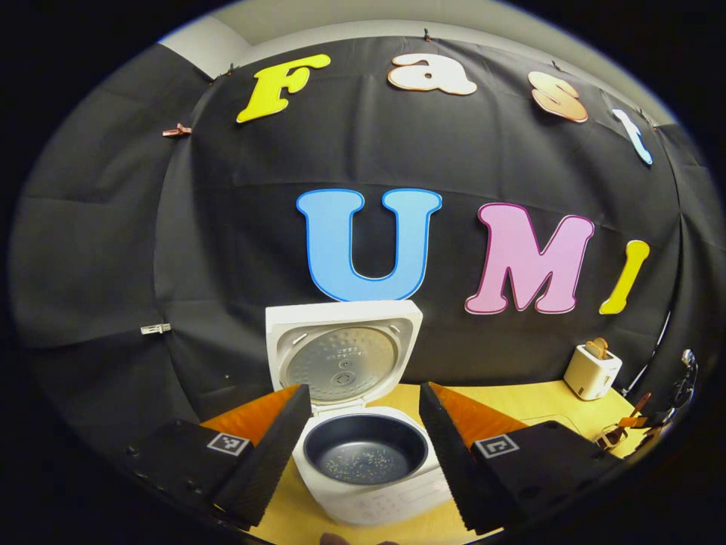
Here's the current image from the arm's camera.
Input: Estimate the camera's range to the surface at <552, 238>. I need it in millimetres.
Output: It's roughly 470 millimetres from the lens.
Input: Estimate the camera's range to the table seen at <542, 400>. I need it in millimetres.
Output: It's roughly 521 millimetres from the lens.
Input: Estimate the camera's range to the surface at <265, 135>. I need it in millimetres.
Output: It's roughly 548 millimetres from the lens.
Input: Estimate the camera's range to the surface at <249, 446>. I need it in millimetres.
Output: It's roughly 63 millimetres from the lens.
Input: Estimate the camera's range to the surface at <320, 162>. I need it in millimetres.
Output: It's roughly 542 millimetres from the lens.
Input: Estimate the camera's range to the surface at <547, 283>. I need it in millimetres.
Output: It's roughly 500 millimetres from the lens.
